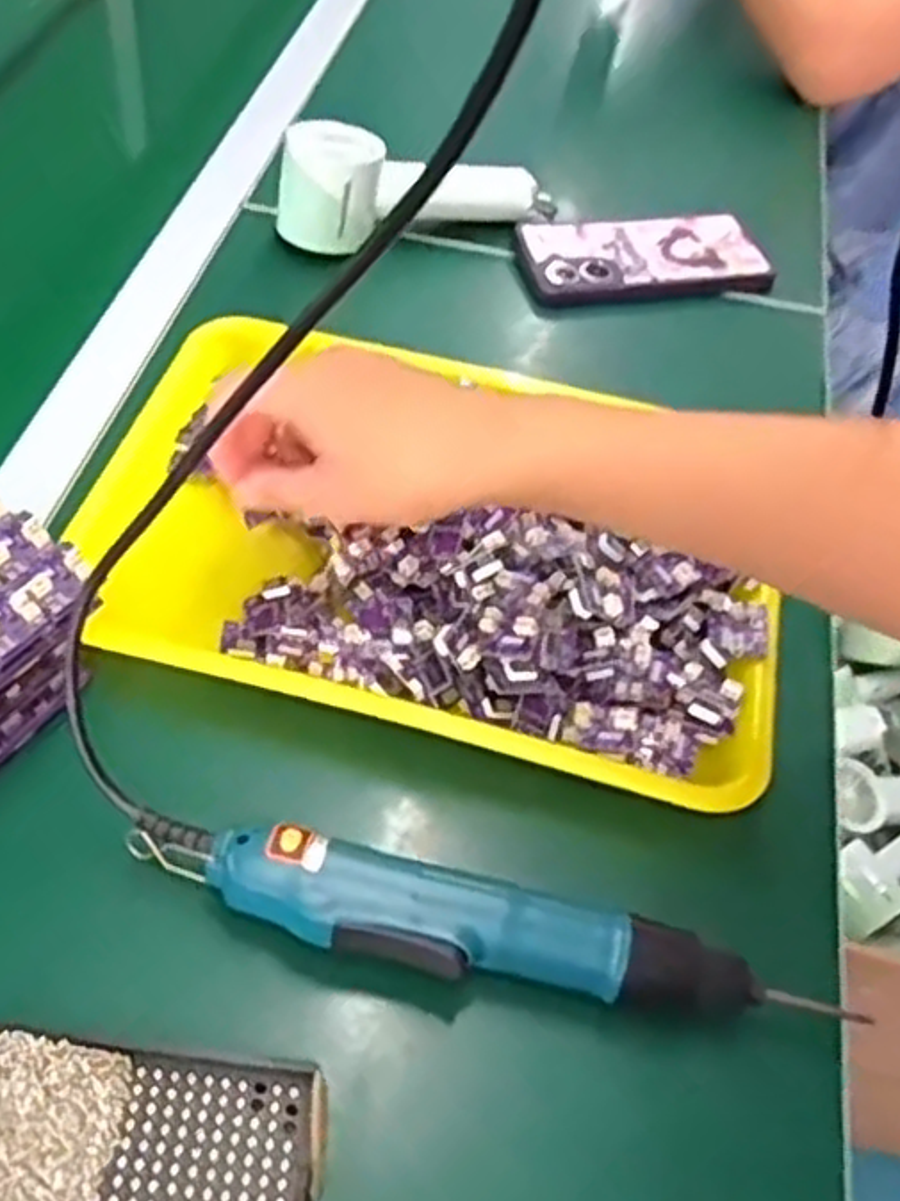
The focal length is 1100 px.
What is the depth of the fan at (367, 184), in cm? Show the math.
Edge pixels: (277, 200), (548, 200)
True span ≈ 18.0 cm
Apparent span = 548 - 277 = 271 px
Distance = focal length · true span / apparent span = 1100 · 18.0 / 271 = 73.1 cm
